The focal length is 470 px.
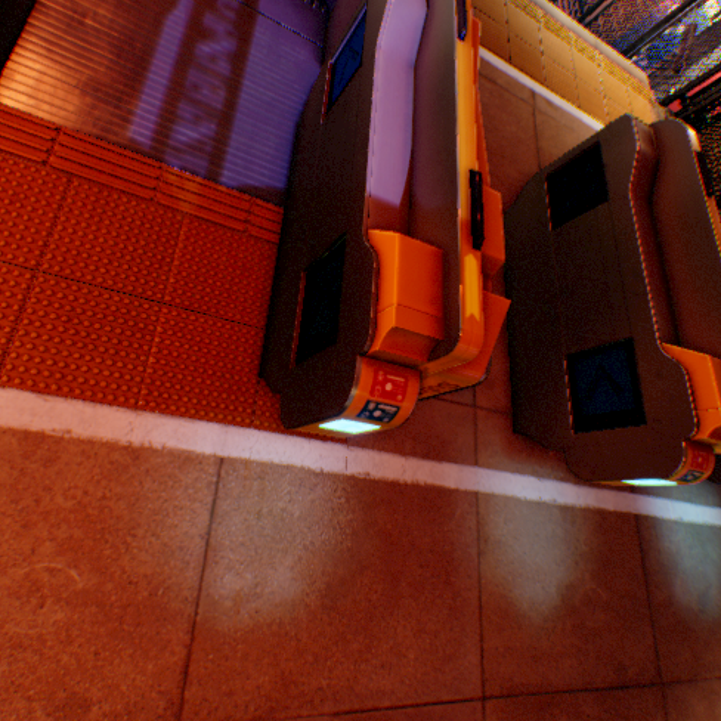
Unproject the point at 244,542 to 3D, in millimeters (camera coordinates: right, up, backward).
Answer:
(-517, -791, -2141)

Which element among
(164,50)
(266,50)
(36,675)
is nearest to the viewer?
(36,675)

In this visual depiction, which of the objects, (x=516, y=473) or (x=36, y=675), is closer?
(x=36, y=675)

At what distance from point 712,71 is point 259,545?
708 centimetres

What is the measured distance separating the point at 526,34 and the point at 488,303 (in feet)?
15.1

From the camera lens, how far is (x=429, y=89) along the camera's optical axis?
6.13 ft

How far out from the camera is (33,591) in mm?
1718

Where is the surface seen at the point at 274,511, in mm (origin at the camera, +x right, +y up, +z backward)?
(-405, -686, -2239)

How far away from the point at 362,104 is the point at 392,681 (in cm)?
261

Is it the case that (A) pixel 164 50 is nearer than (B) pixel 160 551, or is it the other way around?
(B) pixel 160 551

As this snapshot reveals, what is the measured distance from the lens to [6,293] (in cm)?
184

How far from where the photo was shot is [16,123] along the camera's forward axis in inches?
78.3

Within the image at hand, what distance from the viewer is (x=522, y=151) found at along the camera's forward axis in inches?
160

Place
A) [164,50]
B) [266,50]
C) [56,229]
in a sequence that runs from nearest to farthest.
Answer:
[56,229]
[164,50]
[266,50]

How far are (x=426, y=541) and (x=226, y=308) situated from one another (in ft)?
5.30

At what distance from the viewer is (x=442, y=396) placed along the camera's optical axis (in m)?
2.93

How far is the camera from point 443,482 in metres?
2.79

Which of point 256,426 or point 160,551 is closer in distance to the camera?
point 160,551

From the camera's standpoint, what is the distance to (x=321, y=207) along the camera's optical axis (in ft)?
6.86

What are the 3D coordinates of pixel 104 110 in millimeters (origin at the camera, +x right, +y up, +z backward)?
(-1299, 1272, -2214)

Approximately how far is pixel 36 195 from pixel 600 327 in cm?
296

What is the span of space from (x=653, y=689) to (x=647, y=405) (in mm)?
2014

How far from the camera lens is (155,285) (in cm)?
216
